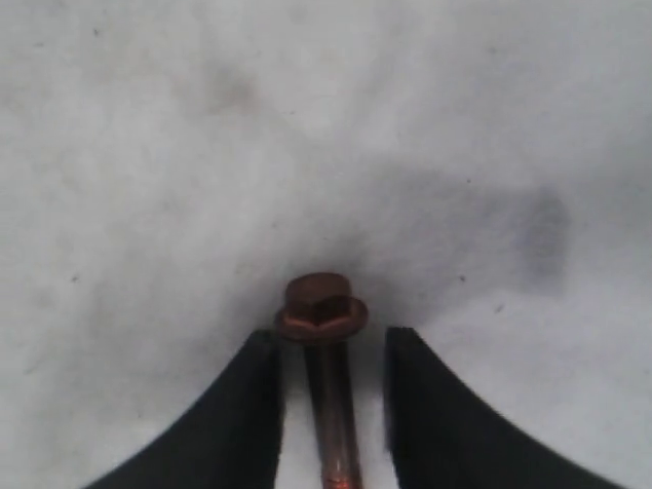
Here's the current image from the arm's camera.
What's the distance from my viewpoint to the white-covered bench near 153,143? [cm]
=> approx. 10.5cm
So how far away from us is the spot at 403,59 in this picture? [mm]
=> approx. 105mm
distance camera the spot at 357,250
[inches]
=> approx. 4.5in
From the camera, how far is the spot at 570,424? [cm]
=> approx. 13.2cm
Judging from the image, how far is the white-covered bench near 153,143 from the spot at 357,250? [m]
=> approx. 0.049m
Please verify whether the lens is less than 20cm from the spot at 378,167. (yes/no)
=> yes
